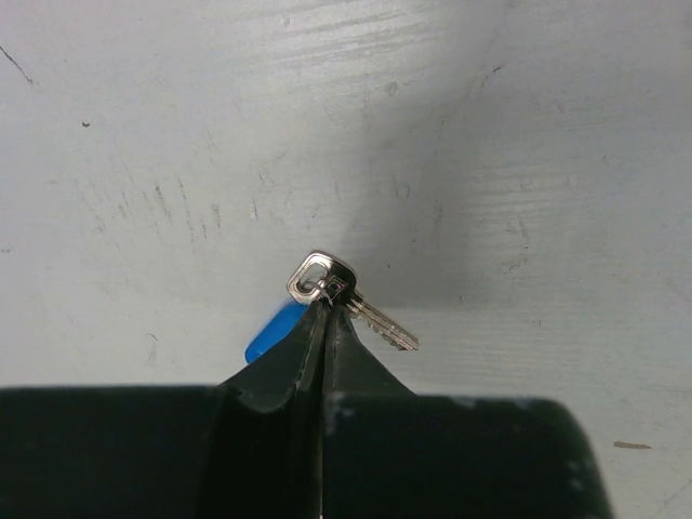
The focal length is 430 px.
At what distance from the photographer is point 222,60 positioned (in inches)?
4.84

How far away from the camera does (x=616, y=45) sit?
10.0 cm

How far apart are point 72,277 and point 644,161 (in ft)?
0.708

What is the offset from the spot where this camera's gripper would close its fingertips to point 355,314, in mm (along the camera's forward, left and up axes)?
(10, -9, -1)

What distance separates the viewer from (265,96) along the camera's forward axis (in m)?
0.126

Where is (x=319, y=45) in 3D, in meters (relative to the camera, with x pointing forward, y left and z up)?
(0.115, 0.007, 0.059)

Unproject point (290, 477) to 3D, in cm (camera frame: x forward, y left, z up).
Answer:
(6.0, 0.8, -3.0)

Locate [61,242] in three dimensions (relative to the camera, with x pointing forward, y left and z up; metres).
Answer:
(0.177, 0.119, 0.009)

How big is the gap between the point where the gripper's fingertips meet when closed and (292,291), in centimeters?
2.0

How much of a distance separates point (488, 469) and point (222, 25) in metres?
0.128

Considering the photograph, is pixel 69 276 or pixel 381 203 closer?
pixel 381 203

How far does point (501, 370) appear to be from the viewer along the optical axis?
0.158m

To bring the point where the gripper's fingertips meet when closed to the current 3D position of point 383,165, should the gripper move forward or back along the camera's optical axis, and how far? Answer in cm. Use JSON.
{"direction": "back", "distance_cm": 2.1}

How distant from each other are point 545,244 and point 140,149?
13.7 centimetres

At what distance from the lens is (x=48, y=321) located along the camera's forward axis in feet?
0.683

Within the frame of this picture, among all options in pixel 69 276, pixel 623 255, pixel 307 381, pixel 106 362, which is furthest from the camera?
pixel 106 362

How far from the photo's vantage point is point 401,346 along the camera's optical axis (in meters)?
0.163

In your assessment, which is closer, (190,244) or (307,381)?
(307,381)

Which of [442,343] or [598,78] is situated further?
[442,343]

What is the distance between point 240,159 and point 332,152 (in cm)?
3.1

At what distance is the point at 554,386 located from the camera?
156 mm

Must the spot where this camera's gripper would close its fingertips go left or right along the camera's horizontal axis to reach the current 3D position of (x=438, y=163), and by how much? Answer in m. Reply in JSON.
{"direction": "right", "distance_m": 0.033}

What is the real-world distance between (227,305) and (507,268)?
108 millimetres

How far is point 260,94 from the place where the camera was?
12.5cm

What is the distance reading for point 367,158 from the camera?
5.04 inches

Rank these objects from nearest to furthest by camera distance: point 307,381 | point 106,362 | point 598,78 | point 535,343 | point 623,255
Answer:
point 307,381 → point 598,78 → point 623,255 → point 535,343 → point 106,362

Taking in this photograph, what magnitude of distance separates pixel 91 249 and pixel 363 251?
0.378ft
